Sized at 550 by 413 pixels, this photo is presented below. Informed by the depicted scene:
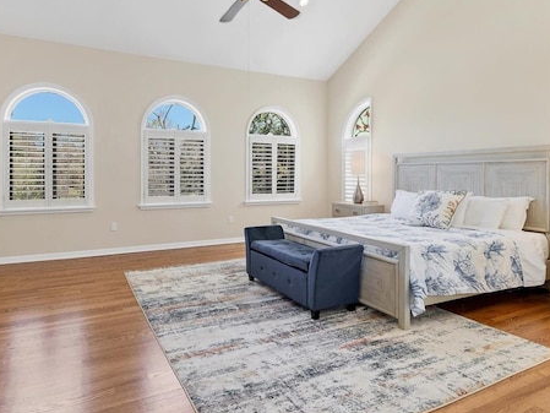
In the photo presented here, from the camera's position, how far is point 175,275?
4.49m

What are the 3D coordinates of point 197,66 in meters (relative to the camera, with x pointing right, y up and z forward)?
(-1.33, 2.39, 6.03)

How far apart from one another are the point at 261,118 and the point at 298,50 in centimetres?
135

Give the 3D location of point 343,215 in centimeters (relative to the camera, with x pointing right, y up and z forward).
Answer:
(114, -13, 643)

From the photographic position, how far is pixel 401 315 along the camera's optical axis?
10.3ft

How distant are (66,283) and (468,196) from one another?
4797mm

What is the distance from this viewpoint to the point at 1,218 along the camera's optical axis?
15.6ft

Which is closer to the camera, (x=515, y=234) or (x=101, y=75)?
(x=515, y=234)

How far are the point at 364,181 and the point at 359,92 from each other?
162 cm

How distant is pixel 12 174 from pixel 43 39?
1.97 m

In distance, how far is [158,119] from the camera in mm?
5814

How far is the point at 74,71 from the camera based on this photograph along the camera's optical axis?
16.6 feet

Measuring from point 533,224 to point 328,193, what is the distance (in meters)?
3.71

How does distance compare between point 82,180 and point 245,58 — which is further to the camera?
point 245,58

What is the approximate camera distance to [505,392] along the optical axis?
2.36 meters

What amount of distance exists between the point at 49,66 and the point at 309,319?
4896 millimetres

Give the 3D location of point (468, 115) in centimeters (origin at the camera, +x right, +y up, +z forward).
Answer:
(249, 120, 498)

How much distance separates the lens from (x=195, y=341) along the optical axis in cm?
282

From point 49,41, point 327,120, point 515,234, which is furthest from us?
point 327,120

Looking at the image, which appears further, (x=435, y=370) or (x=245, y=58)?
(x=245, y=58)

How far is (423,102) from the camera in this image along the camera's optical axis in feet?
18.2

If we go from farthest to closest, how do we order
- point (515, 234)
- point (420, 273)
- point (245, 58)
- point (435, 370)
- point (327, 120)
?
1. point (327, 120)
2. point (245, 58)
3. point (515, 234)
4. point (420, 273)
5. point (435, 370)

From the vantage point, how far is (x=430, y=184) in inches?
212
